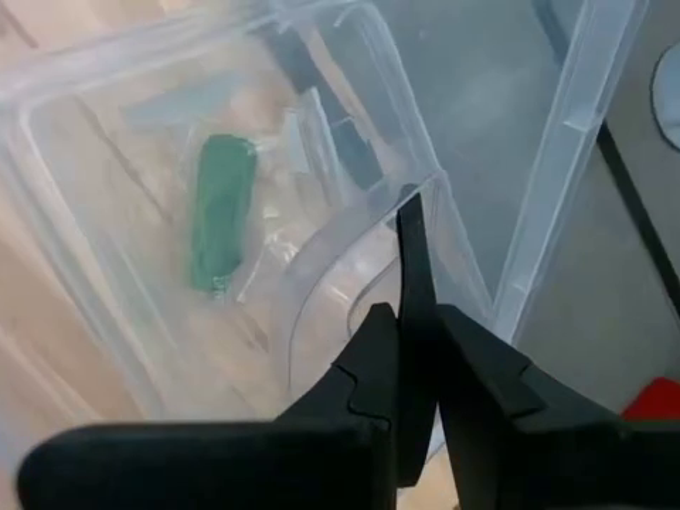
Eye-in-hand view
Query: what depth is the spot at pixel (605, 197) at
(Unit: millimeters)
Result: 1557
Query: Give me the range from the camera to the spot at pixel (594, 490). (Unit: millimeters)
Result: 40
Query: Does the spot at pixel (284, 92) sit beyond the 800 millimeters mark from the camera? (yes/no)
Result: No.
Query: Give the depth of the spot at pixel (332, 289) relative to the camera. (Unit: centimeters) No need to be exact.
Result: 39
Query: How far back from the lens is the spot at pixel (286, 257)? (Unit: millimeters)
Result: 388
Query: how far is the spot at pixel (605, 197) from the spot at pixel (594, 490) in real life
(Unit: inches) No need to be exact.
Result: 70
